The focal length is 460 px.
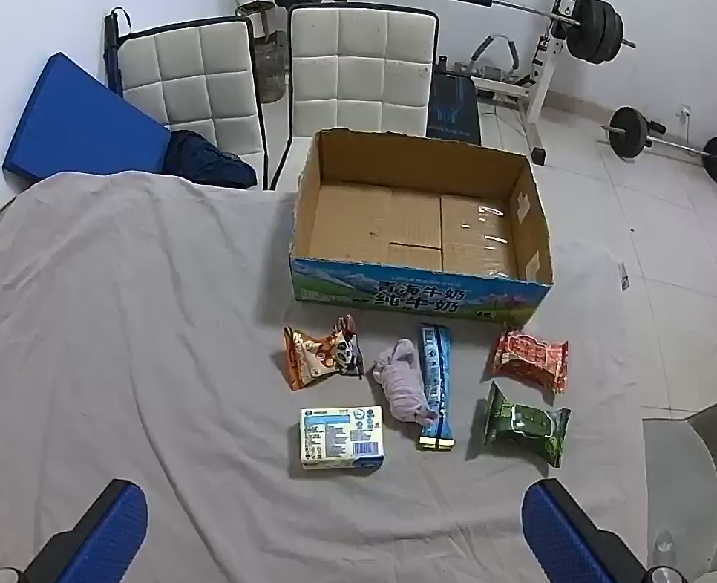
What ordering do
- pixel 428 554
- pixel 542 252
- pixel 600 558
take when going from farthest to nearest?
pixel 542 252 > pixel 428 554 > pixel 600 558

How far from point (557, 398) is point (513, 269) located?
20.7 centimetres

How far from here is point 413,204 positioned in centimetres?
72.4

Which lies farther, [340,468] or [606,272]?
[606,272]

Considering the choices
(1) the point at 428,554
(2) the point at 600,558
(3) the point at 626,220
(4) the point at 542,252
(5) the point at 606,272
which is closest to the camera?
(2) the point at 600,558

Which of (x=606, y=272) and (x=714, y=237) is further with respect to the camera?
(x=714, y=237)

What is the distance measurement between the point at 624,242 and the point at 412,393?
1710mm

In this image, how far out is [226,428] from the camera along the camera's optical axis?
50.8 centimetres

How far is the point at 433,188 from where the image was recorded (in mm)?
736

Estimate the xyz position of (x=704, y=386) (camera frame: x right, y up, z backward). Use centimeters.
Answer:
(139.5, -32.6, -139.3)

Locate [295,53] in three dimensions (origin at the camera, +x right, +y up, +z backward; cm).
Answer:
(-16.2, 65.2, -110.6)

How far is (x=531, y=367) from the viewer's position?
0.569 metres

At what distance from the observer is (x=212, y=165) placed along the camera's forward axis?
113.0cm

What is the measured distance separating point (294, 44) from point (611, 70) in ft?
6.303

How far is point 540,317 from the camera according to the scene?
63.0 cm

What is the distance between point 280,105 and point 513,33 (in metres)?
1.237

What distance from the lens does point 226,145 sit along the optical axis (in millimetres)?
1231

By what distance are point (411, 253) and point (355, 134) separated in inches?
7.90

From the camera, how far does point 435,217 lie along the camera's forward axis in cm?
71.2

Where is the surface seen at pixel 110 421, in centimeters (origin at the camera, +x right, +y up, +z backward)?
(-31.5, -15.8, -49.6)

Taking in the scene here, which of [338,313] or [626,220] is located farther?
[626,220]

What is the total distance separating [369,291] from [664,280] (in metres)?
1.730

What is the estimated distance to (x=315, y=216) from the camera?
0.695m
